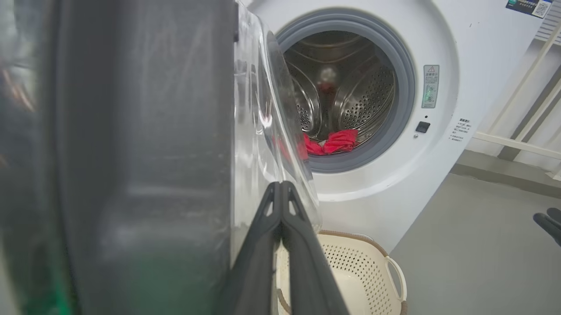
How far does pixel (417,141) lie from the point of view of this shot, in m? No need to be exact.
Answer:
Close to 0.46 m.
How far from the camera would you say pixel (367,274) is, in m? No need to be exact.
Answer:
Depth: 0.60 m.
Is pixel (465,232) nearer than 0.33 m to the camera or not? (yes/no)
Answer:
No.
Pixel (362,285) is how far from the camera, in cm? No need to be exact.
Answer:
It's roughly 60 cm from the lens.
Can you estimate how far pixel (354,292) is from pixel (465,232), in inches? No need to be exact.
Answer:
Approximately 23 in.
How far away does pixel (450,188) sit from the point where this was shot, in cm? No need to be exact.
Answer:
Roughly 105 cm.
